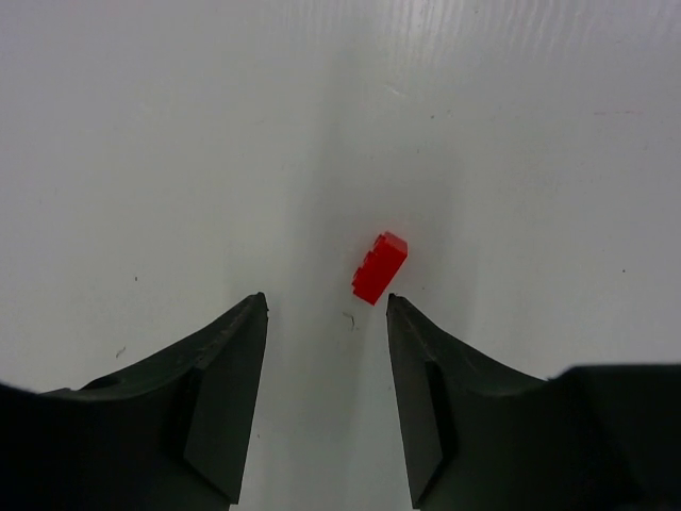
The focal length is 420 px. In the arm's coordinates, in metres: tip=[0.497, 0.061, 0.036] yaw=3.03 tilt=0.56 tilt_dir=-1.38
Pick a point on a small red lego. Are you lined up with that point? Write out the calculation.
Small red lego: pixel (384, 260)
Spot straight below the gripper: (339, 281)
Gap right in the image ≈ 0.020 m
Gap up in the image ≈ 0.014 m
Image right, in the arm's axes = (cos(yaw), sin(yaw)) = (cos(3.03), sin(3.03)) = (-0.994, 0.111)
Image up, in the arm's axes = (-sin(yaw), cos(yaw)) = (-0.111, -0.994)
Move = gap right × image right + gap up × image up = 0.020 × (-0.994, 0.111) + 0.014 × (-0.111, -0.994) = (-0.021, -0.012) m
Target = tip + move = (0.497, 0.061) + (-0.021, -0.012) = (0.476, 0.049) m
Length of the move = √((-0.021)² + (-0.012)²) = 0.024 m
Lined up (within 0.02 m)? 0.024 ≥ 0.02, so no
